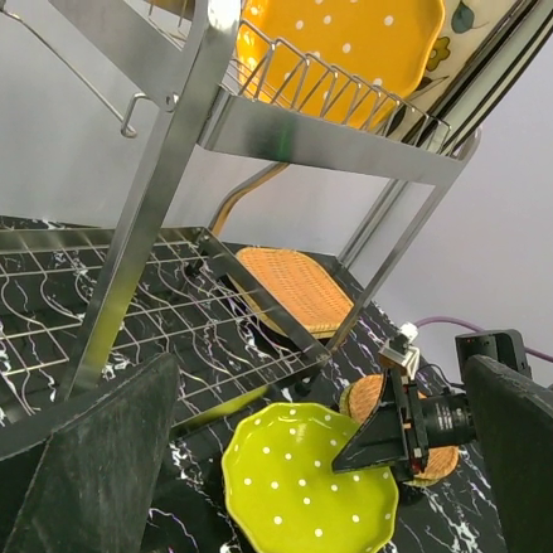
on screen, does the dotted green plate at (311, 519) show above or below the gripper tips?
Below
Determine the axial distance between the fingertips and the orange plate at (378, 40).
About 355 mm
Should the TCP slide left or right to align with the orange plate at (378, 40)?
Right
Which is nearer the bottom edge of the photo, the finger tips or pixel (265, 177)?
The finger tips
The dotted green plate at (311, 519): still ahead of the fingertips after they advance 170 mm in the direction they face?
No
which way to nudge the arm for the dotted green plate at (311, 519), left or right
Left
